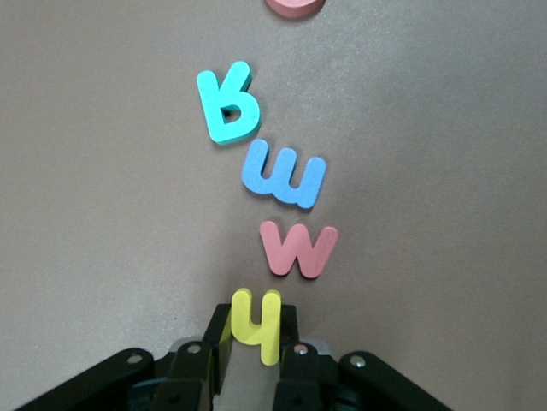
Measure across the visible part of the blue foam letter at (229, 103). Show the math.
Real size ≈ 2.9 cm
Edges: (224, 79), (238, 139)
Size in pixels = sqrt((238 - 224)^2 + (139 - 79)^2) = 62 px
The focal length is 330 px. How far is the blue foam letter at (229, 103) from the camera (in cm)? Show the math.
Depth = focal length * real size / size in pixels = 330 * 2.9 / 62 = 15.4 cm
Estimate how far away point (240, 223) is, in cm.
16.0
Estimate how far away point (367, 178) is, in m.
0.157
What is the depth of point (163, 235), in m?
0.163
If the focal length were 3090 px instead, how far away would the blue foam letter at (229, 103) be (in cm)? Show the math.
Depth = focal length * real size / size in pixels = 3090 * 2.9 / 62 = 144.5 cm
